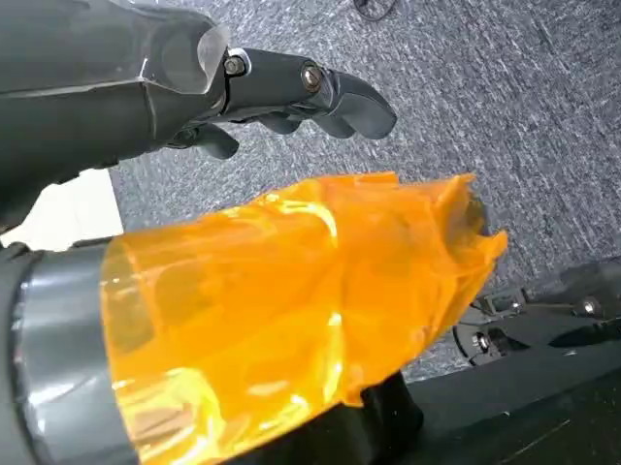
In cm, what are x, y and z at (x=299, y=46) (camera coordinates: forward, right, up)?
(68.0, -1.9, 30.4)

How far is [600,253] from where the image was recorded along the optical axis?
0.453 meters

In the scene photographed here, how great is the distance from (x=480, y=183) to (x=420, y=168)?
0.265ft

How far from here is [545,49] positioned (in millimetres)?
477

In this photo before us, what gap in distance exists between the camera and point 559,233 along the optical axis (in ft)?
1.556

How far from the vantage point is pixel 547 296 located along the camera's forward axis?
0.479 metres

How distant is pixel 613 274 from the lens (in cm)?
44.4

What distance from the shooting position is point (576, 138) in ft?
1.514

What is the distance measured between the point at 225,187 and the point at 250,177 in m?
0.070

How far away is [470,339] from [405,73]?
363 millimetres

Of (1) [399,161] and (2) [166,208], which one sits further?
(2) [166,208]

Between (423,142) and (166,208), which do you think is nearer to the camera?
(423,142)

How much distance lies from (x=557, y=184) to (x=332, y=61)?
36.2 centimetres

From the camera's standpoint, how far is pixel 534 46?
0.483 metres

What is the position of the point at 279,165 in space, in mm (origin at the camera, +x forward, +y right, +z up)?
(711, -53, 115)

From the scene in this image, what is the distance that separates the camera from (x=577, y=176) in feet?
1.518

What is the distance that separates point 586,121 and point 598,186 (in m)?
0.071

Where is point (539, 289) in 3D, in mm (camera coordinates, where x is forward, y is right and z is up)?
(485, 260, -65)

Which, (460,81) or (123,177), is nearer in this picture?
(460,81)

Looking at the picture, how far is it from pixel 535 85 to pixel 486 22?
101 mm

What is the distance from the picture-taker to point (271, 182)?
725 millimetres
